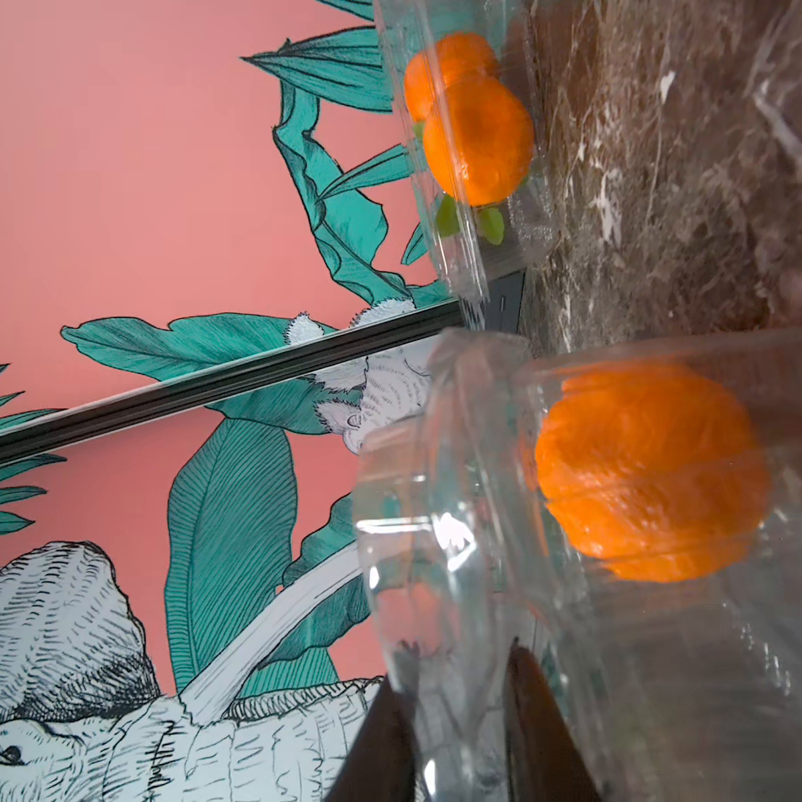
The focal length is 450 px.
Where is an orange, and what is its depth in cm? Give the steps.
Location: (488, 118)
Edges: (440, 103), (520, 184)
Apparent size = √((520 - 440)² + (184 - 103)²) = 114 px
Real size ≈ 6.0 cm
Distance = focal length × real size / apparent size = 450 × 6.0 / 114 = 23.7 cm
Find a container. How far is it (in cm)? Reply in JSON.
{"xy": [484, 235], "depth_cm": 26.4}
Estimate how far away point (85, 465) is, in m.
0.700
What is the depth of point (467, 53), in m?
0.254
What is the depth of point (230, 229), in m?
0.495
